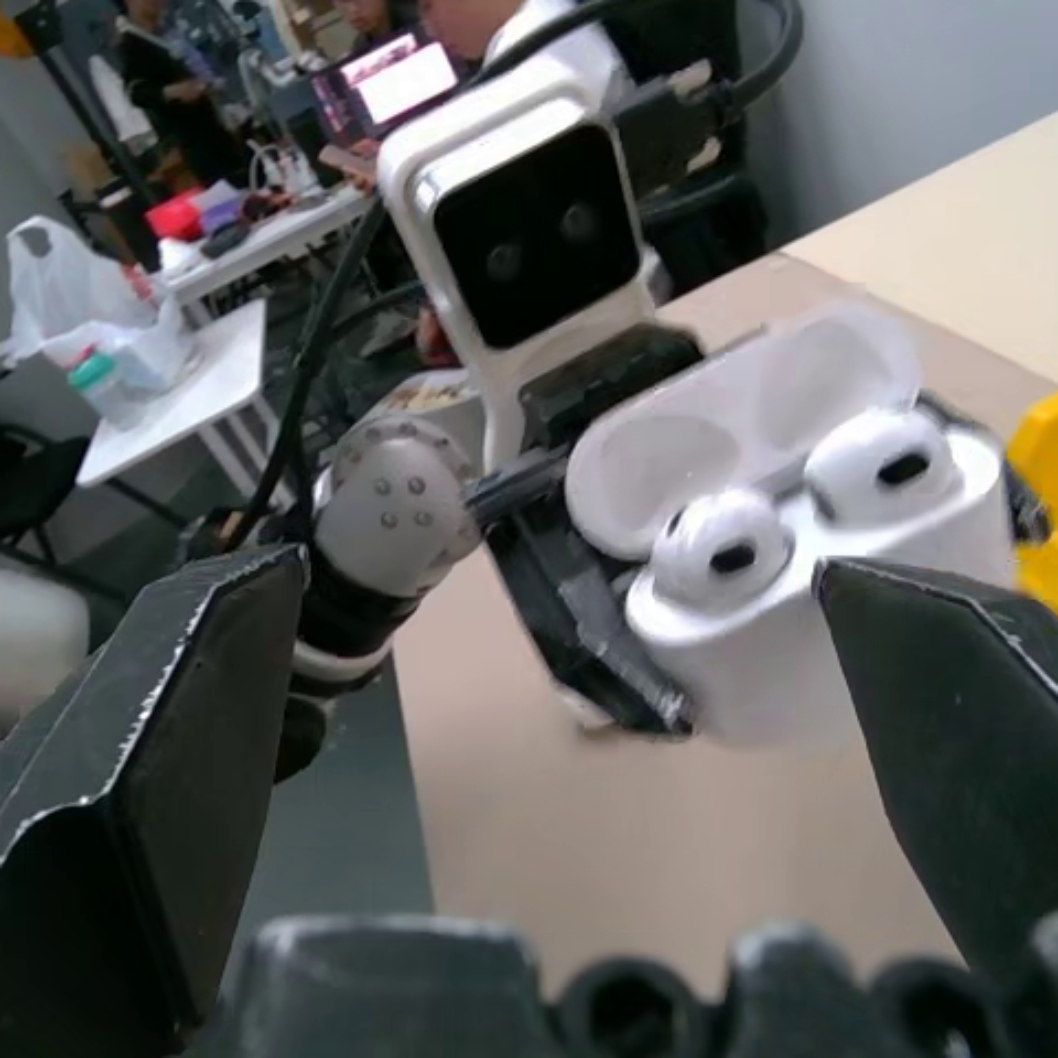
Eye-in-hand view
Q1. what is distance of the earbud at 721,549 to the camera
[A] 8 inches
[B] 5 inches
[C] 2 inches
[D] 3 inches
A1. B

